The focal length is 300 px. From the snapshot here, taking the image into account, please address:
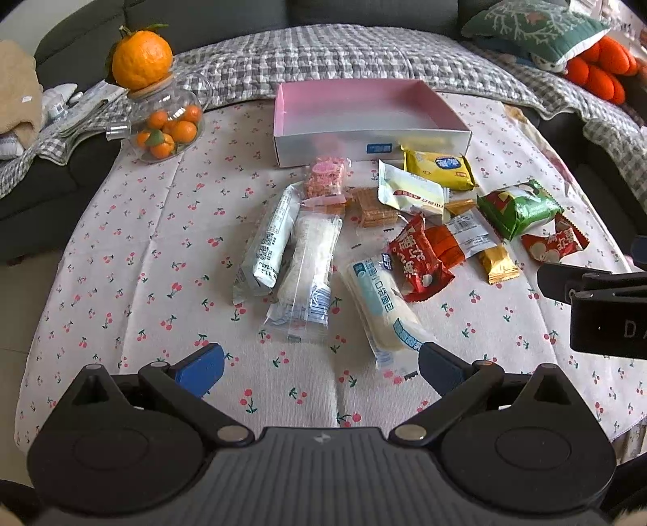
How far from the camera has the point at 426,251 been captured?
0.752 ft

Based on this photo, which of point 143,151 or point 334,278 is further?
point 143,151

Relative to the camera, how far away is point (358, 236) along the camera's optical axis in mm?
283

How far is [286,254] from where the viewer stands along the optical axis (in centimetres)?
26.6

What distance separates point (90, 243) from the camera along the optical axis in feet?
1.06

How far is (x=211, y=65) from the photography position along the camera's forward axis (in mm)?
467

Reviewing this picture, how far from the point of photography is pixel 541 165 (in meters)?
0.35

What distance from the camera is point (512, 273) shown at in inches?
9.64

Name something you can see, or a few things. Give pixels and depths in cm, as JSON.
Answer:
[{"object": "long pale-blue roll", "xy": [383, 308], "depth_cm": 21.2}, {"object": "empty pink-lined box", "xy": [364, 109], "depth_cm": 44.0}]

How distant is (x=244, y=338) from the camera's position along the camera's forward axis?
23.6cm

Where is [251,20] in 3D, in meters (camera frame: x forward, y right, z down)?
(0.678, -0.220, -0.806)

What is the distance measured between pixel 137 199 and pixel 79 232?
0.11m

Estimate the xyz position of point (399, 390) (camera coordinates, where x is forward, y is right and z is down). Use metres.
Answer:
(0.199, 0.056, 0.082)

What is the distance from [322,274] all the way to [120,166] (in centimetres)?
43.8

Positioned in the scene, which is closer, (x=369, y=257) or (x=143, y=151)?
(x=369, y=257)

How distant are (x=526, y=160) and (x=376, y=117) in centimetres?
24.8

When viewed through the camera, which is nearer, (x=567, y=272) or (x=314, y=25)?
(x=567, y=272)

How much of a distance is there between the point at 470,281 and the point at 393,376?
11.4 centimetres
